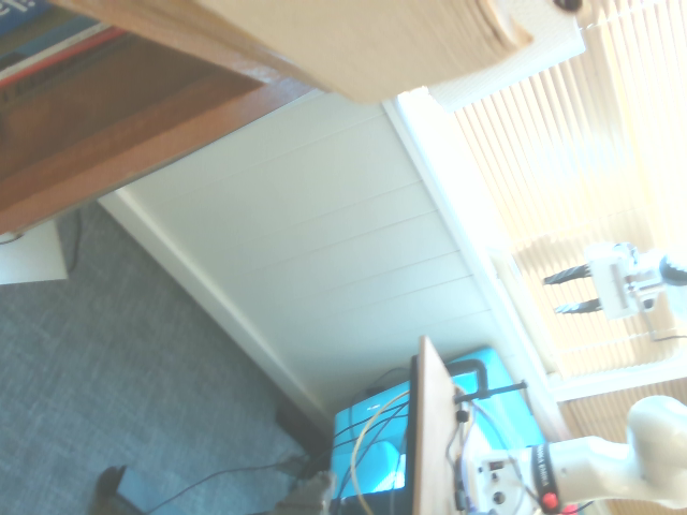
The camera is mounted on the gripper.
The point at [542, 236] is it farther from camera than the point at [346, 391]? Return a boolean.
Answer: False
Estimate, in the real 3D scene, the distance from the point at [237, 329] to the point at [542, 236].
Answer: 0.97 m.
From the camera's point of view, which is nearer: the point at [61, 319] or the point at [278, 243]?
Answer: The point at [61, 319].
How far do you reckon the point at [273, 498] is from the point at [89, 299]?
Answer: 0.91 m.
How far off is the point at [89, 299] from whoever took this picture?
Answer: 1.68 m.
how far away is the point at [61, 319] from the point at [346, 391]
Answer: 0.99 m.
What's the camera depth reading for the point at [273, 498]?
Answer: 2.11 m.
